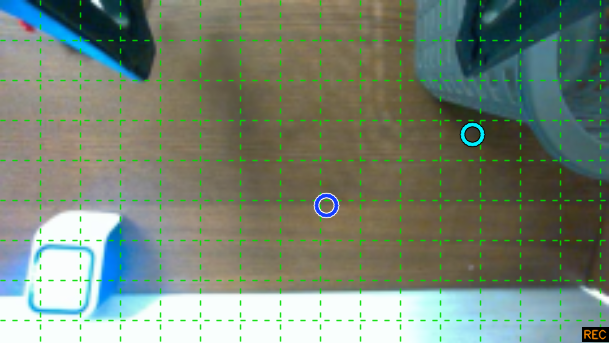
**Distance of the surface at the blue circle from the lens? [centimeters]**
47.5 centimetres

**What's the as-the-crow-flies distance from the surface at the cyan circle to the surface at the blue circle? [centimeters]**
24.2 centimetres

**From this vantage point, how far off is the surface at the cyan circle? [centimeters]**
45.9 centimetres

